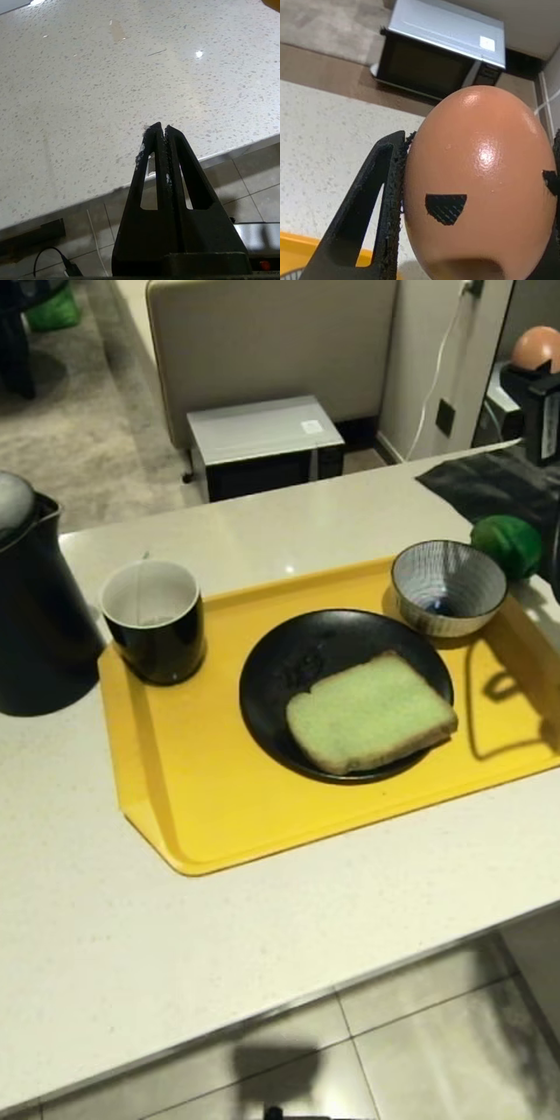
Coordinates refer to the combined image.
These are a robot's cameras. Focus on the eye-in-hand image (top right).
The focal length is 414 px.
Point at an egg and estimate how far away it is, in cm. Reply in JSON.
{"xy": [479, 191], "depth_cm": 9.2}
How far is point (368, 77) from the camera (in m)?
1.72
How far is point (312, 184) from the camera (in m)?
0.39
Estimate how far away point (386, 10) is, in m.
2.04
